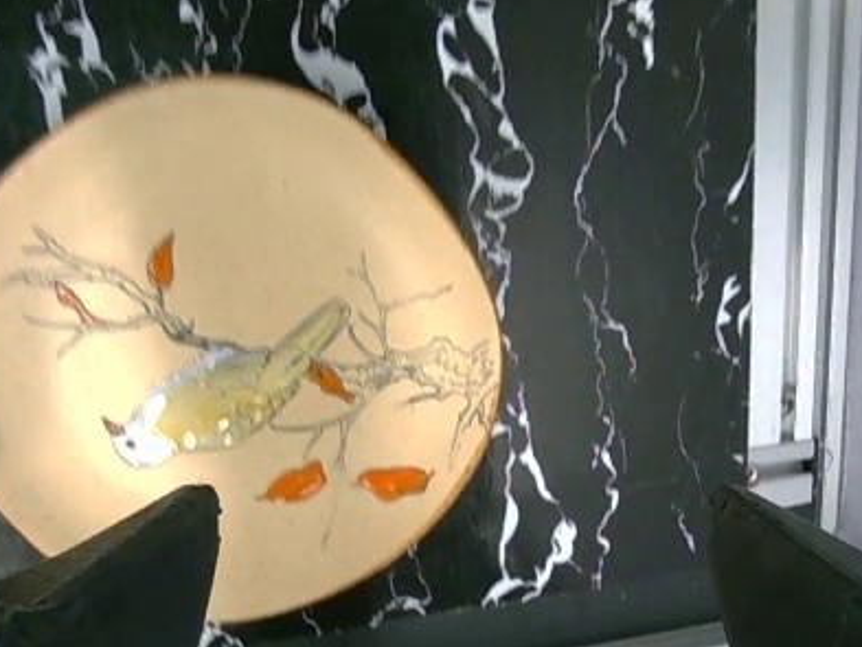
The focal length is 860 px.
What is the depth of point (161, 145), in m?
0.30
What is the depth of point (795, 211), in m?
0.40
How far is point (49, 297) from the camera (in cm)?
30.8
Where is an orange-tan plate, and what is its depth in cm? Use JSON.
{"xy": [213, 288], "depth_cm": 32.4}
